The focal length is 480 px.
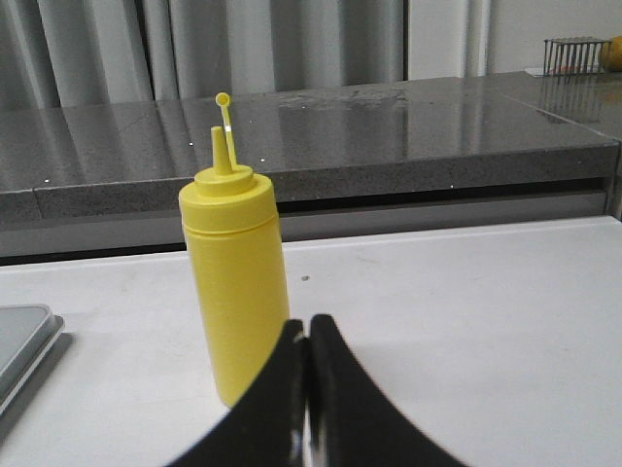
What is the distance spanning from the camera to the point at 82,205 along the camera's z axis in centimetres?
57.8

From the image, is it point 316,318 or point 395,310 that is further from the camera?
point 395,310

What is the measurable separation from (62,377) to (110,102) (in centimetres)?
87.7

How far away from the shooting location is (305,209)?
612 millimetres

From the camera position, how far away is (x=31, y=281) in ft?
1.827

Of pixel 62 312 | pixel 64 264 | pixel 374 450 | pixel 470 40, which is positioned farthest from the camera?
pixel 470 40

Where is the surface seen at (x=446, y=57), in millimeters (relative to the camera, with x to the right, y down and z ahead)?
(313, -370, 1086)

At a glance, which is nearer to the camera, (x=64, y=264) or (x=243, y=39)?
(x=64, y=264)

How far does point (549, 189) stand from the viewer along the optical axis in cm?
59.6

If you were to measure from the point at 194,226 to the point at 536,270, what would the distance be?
1.192ft

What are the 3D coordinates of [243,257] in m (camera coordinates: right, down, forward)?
(-0.040, 0.022, 0.298)

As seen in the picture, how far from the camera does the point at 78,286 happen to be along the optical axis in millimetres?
538

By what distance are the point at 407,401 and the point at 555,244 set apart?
0.298 m

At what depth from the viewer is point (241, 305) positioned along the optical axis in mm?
310

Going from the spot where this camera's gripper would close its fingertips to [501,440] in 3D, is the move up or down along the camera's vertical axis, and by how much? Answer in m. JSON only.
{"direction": "down", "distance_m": 0.108}

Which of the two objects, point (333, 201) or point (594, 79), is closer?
point (333, 201)

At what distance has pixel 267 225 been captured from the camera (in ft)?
0.993

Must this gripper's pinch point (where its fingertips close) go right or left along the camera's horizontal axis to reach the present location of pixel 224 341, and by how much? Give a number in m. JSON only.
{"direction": "left", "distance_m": 0.060}

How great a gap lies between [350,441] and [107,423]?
0.344 meters

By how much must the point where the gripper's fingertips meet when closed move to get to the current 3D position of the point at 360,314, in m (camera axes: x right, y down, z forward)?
(0.046, 0.054, 0.330)

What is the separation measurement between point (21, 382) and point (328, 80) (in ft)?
3.063

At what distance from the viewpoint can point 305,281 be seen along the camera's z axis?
51.0cm

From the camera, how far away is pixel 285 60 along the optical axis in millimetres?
1121

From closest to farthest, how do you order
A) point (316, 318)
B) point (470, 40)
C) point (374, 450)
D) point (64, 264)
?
1. point (374, 450)
2. point (316, 318)
3. point (64, 264)
4. point (470, 40)

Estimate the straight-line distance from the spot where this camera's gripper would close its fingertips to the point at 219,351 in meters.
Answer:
0.233

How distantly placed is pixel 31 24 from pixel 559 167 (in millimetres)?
1083

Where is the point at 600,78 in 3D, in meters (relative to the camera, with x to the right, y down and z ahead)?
(0.583, -0.287, 0.964)
